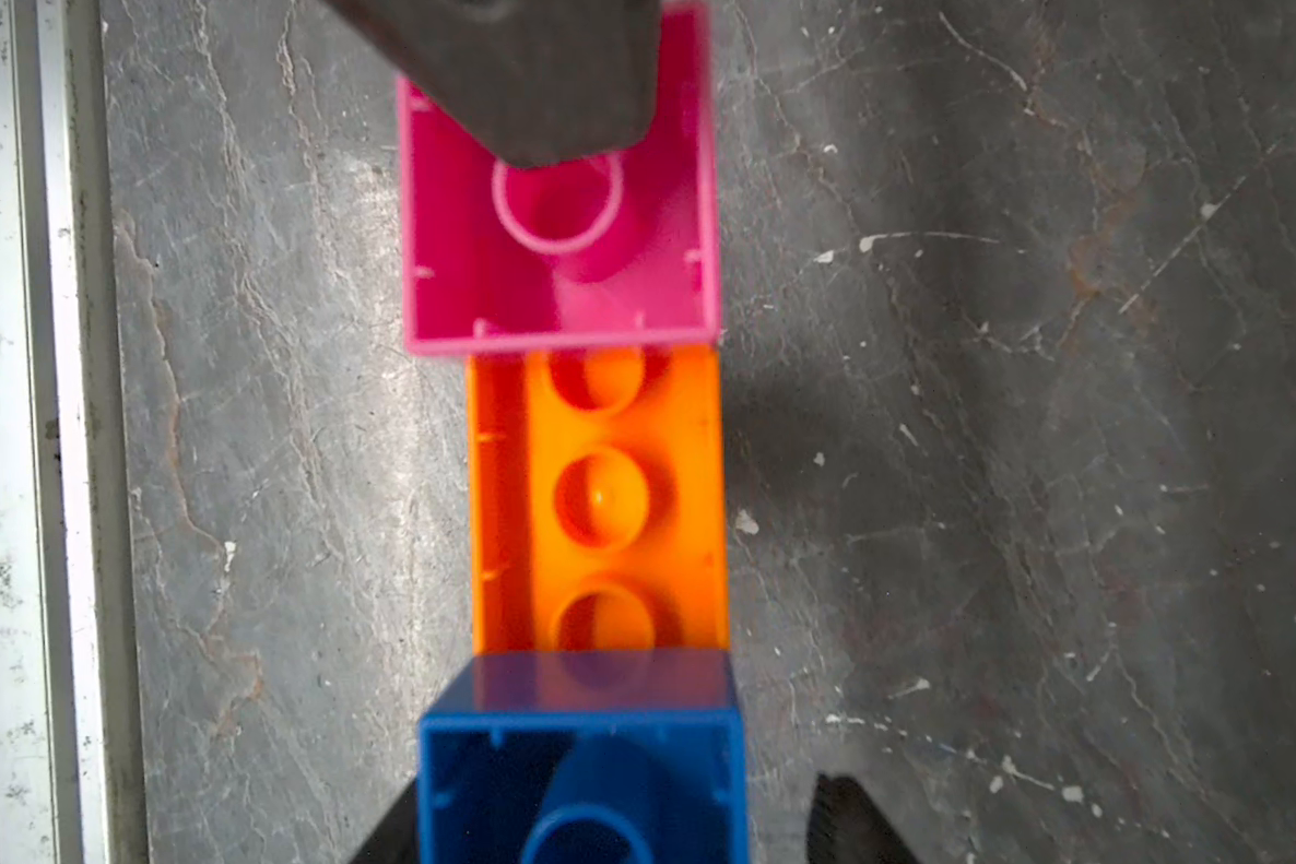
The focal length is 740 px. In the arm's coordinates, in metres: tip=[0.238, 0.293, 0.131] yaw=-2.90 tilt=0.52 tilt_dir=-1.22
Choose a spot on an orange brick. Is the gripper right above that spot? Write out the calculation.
Orange brick: pixel (598, 465)
Where the gripper would land: (677, 596)
Offset right in the picture ≈ -0.006 m
Offset up in the picture ≈ 0.042 m
Picture right, in the arm's axes = (cos(yaw), sin(yaw)) = (cos(-2.90), sin(-2.90)) = (-0.971, -0.239)
Picture up, in the arm's axes = (-sin(yaw), cos(yaw)) = (0.239, -0.971)
Move = offset right * picture right + offset up * picture up = -0.006 * (-0.971, -0.239) + 0.042 * (0.239, -0.971) = (0.016, -0.039) m
Target = tip + move = (0.238, 0.293) + (0.016, -0.039) = (0.254, 0.254) m
Length of the move = sqrt(0.016^2 + (-0.039)^2) = 0.042 m
Lined up (within 0.02 m)? 0.042 >= 0.02, so no
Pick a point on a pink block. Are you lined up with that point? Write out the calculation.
Pink block: pixel (562, 257)
Where the gripper would land: (677, 596)
Offset right in the picture ≈ -0.008 m
Offset up in the picture ≈ 0.063 m
Picture right, in the arm's axes = (cos(yaw), sin(yaw)) = (cos(-2.90), sin(-2.90)) = (-0.971, -0.239)
Picture up, in the arm's axes = (-sin(yaw), cos(yaw)) = (0.239, -0.971)
Move = offset right * picture right + offset up * picture up = -0.008 * (-0.971, -0.239) + 0.063 * (0.239, -0.971) = (0.023, -0.059) m
Target = tip + move = (0.238, 0.293) + (0.023, -0.059) = (0.261, 0.234) m
Length of the move = sqrt(0.023^2 + (-0.059)^2) = 0.063 m
Lined up (within 0.02 m)? 0.063 >= 0.02, so no
